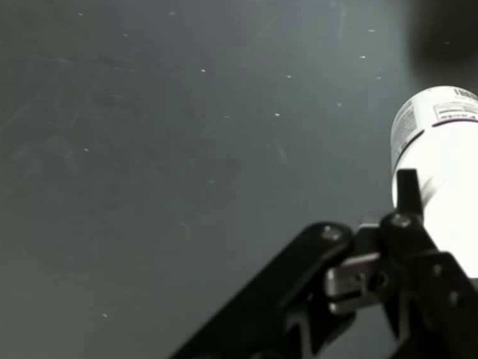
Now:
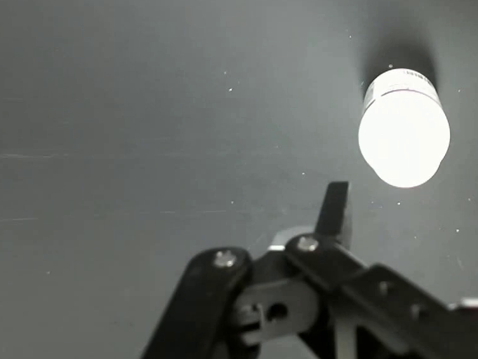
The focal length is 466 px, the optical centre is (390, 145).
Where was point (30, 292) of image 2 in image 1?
out of view
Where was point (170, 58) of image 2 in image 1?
out of view
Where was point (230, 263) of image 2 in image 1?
on the gripper
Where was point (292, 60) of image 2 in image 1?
out of view
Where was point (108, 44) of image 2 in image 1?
out of view
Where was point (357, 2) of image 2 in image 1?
out of view
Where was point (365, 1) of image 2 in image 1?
out of view
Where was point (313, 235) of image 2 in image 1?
on the gripper
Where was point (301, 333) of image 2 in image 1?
on the gripper
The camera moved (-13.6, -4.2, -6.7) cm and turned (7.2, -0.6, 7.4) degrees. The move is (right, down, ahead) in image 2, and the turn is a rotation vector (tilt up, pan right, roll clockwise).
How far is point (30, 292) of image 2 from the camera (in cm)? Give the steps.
Match in image 1: out of view, so can't triangulate
Depth ≈ 41.3 cm
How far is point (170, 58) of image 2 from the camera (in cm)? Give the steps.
Match in image 1: out of view, so can't triangulate
Depth ≈ 34.1 cm
